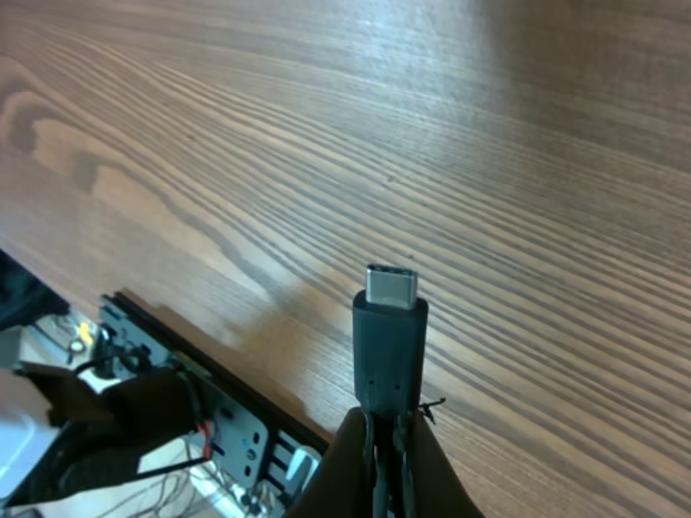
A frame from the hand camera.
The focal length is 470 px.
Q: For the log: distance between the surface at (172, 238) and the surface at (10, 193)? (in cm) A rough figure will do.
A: 31
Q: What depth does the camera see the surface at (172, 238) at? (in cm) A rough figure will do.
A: 45
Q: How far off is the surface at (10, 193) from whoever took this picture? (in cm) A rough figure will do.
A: 61
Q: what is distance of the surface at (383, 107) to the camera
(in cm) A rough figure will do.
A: 31
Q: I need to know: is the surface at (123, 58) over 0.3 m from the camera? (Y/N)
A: Y
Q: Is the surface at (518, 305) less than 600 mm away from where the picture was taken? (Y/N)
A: Y
